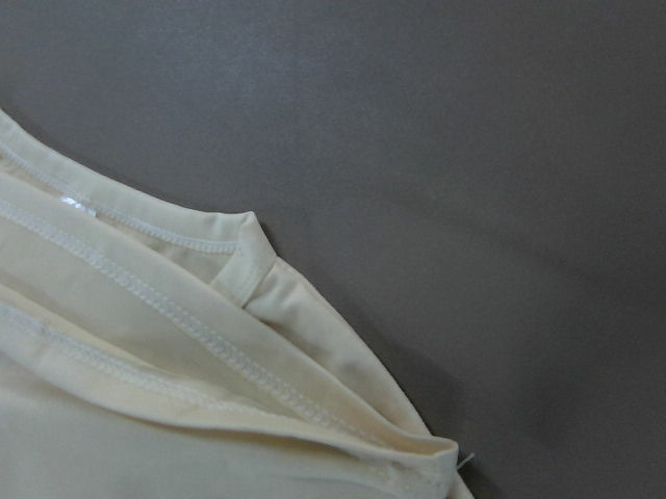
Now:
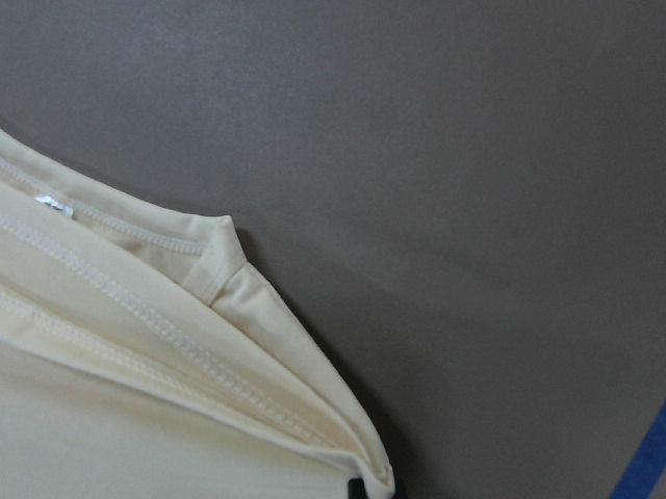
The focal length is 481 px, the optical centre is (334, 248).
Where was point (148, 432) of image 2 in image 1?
[228, 483]
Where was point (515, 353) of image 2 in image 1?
[650, 432]
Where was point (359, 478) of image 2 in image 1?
out of view
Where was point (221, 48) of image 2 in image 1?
[327, 72]
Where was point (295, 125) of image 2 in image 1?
[406, 159]
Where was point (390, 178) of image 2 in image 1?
[512, 224]
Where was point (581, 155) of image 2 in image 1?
out of view
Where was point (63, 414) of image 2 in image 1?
[135, 452]
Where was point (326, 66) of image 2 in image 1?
[444, 97]
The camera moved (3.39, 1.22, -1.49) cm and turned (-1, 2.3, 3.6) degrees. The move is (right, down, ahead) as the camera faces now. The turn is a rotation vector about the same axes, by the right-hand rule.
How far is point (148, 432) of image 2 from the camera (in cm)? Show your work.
In image 1: (228, 483)
Lens distortion: small
Without the rotation = (228, 483) rotated by (1, -2.3, -3.6) degrees = (223, 482)
Parallax in x = 223 - 148 = 75 px
Pixels from centre = 223 - 334 = -111 px
Depth = (focal length × move right - pixels from centre × move ahead) / parallax = (481 × 3.39 - (-111) × (-1.49)) / 75 = (1630.59 - 165.39) / 75 = 1465.2 / 75 = 19.5 cm
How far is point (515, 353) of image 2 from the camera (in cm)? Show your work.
In image 1: (650, 432)
Lens distortion: small
Without the rotation = (650, 432) rotated by (1, -2.3, -3.6) degrees = (631, 399)
Parallax in x = 631 - 515 = 116 px
Pixels from centre = 631 - 334 = 297 px
Depth = (focal length × move right - pixels from centre × move ahead) / parallax = (481 × 3.39 - 297 × (-1.49)) / 116 = (1630.59 - (-442.53)) / 116 = 2073.12 / 116 = 17.9 cm
